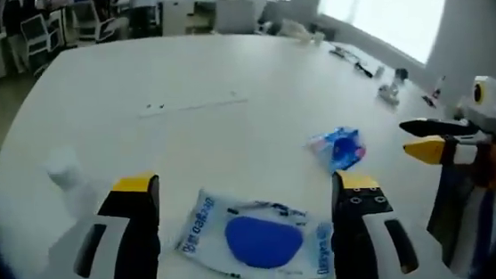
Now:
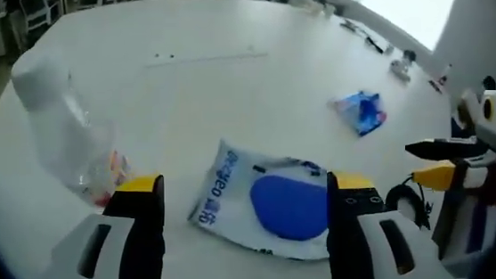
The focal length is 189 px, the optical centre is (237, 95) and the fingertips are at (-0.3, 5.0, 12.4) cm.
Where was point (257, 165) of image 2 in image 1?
[231, 208]
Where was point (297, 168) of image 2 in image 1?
[267, 210]
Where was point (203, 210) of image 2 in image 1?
[186, 242]
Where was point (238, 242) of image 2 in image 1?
[213, 268]
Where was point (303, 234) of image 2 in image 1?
[270, 263]
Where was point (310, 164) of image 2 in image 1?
[279, 205]
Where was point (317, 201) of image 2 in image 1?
[284, 236]
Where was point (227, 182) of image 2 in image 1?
[205, 222]
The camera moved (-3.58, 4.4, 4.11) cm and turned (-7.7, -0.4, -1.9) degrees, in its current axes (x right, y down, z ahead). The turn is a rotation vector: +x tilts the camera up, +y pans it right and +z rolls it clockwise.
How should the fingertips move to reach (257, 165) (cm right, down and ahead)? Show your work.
In image 1: (231, 208)
Lens distortion: too large to triangulate
Estimated depth ≈ 21.8 cm
Right of the camera ≈ 2.4 cm
Down from the camera ≈ 8.5 cm
From the fingertips = (right, down, depth) − fingertips = (2.4, 8.5, 21.8) − (-0.3, 5.0, 12.4) = (2.7, 3.5, 9.4) cm
Is that point where the fingertips would close? no
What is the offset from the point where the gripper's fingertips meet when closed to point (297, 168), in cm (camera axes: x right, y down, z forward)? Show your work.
In image 1: (267, 210)
Lens distortion: significant, but it mostly cancels in the depth
Corrected for the turn = (267, 210) rotated by (7.7, 0.4, 1.9) degrees = (263, 179)
Disparity in x = 263 − 297 = -34 px
Pixels from centre = 263 − 237 = 26 px
Depth = (focal length × move right − pixels from centre × move ahead) ÷ disparity = (189 × (-3.58) − 26 × 4.11) ÷ (-34) = (-676.62 − 106.86) ÷ (-34) = -783.48 ÷ (-34) = 23.0 cm
Right of the camera ≈ 8.0 cm
Down from the camera ≈ 9.8 cm
From the fingertips = (right, down, depth) − fingertips = (8.0, 9.8, 23.0) − (-0.3, 5.0, 12.4) = (8.3, 4.8, 10.6) cm
Is that point where the fingertips would close? no
